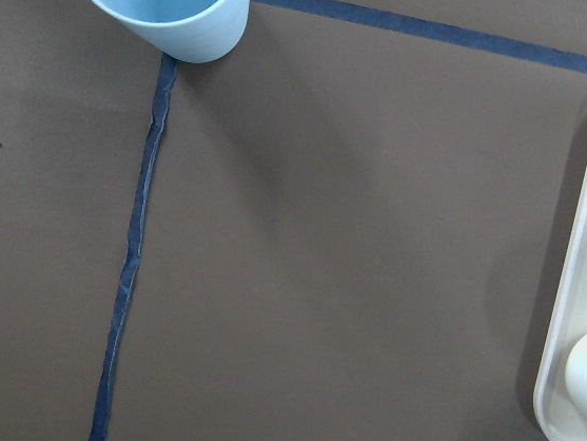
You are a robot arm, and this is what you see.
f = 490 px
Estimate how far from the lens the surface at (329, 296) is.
28.2 centimetres

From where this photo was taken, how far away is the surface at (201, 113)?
28.1 centimetres

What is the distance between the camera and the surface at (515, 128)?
28.2 centimetres

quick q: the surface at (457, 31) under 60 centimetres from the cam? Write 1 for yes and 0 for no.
1

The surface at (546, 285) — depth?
28.3 centimetres

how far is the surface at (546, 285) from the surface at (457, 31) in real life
15.6 centimetres

